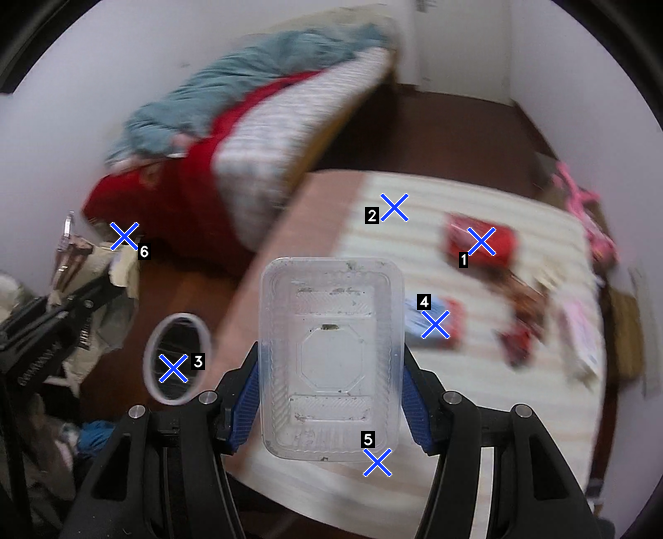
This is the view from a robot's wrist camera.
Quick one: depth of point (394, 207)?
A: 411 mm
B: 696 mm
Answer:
A
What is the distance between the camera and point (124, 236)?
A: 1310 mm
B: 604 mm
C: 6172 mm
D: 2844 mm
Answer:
A
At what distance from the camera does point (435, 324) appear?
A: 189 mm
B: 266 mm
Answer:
B
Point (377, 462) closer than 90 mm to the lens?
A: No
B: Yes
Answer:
A
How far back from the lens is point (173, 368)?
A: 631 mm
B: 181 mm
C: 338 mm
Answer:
A
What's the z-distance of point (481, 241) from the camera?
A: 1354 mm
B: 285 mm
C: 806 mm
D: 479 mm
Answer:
B
